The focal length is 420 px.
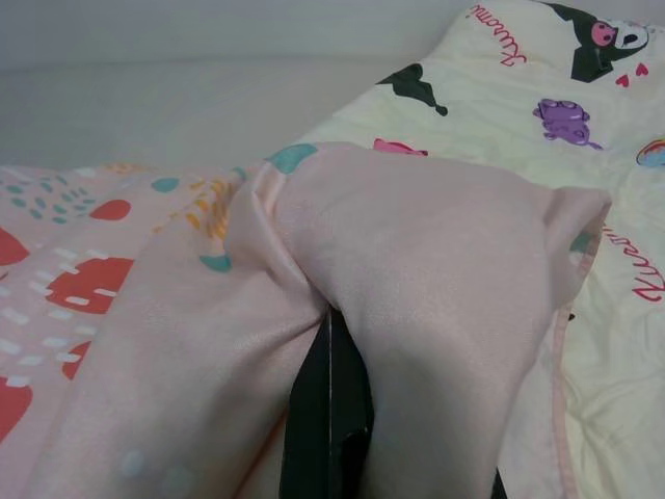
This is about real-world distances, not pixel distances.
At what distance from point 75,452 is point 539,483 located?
11.04 inches

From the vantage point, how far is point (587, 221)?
136 millimetres

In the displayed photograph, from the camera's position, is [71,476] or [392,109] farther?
[392,109]

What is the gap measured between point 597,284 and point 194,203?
413 mm

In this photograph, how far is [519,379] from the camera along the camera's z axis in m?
0.072

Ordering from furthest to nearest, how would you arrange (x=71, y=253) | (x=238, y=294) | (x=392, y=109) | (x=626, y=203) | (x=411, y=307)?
(x=392, y=109) > (x=626, y=203) > (x=71, y=253) > (x=238, y=294) > (x=411, y=307)

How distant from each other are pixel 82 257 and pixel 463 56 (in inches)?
28.43

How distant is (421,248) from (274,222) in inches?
1.84

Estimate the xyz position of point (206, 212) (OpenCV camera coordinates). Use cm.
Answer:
(-4.5, -1.1, 15.5)

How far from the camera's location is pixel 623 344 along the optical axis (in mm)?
370

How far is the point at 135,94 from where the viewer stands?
82.9cm

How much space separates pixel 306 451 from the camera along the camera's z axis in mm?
66

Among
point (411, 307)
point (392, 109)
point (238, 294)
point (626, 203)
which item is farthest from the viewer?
point (392, 109)

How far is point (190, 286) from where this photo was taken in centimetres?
11.5

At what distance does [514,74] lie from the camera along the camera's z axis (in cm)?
68.9

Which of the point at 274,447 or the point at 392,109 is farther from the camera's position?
the point at 392,109

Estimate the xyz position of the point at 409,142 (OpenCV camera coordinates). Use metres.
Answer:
(0.115, -0.140, 0.593)

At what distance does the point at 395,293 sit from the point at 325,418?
0.025 m

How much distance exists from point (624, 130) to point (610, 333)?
38.7cm

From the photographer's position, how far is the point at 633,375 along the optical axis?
0.352 metres

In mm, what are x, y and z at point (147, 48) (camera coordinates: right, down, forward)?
(-384, -409, 886)

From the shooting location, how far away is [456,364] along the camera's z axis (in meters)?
0.069

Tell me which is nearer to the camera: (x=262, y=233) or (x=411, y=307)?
(x=411, y=307)
